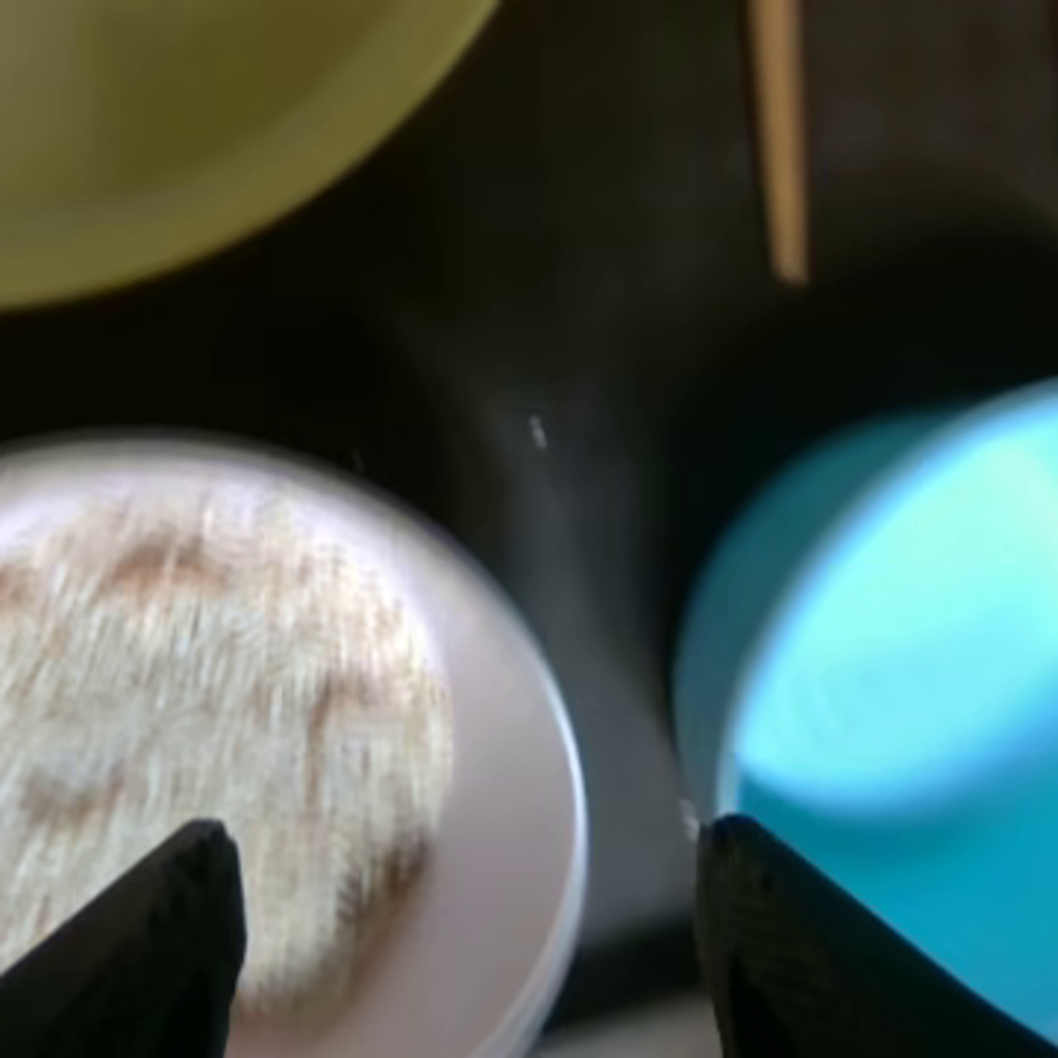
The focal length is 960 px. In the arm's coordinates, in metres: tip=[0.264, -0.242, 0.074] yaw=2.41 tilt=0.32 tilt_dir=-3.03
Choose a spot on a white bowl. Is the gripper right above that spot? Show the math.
White bowl: at (524, 794)
Where the gripper would land: (370, 648)
Gap right in the image: about 0.022 m
Gap up in the image: about -0.022 m
Image right, in the arm's axes = (cos(yaw), sin(yaw)) = (cos(2.41), sin(2.41)) = (-0.744, 0.668)
Image up, in the arm's axes = (-sin(yaw), cos(yaw)) = (-0.668, -0.744)
Move = gap right * image right + gap up * image up = 0.022 * (-0.744, 0.668) + (-0.022) * (-0.668, -0.744) = (-0.002, 0.031) m
Target = tip + move = (0.264, -0.242) + (-0.002, 0.031) = (0.262, -0.211) m
Distance to move = sqrt((-0.002)^2 + 0.031^2) = 0.031 m
Lined up (within 0.02 m)? 0.031 >= 0.02, so no
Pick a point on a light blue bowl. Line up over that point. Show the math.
Light blue bowl: at (1041, 677)
Where the gripper would land: (370, 648)
Gap right in the image: about 0.140 m
Gap up in the image: about -0.018 m
Image right, in the arm's axes = (cos(yaw), sin(yaw)) = (cos(2.41), sin(2.41)) = (-0.744, 0.668)
Image up, in the arm's axes = (-sin(yaw), cos(yaw)) = (-0.668, -0.744)
Move = gap right * image right + gap up * image up = 0.140 * (-0.744, 0.668) + (-0.018) * (-0.668, -0.744) = (-0.092, 0.107) m
Target = tip + move = (0.264, -0.242) + (-0.092, 0.107) = (0.172, -0.135) m
Distance to move = sqrt((-0.092)^2 + 0.107^2) = 0.141 m
Lined up before the move (within 0.02 m)? 0.141 >= 0.02, so no
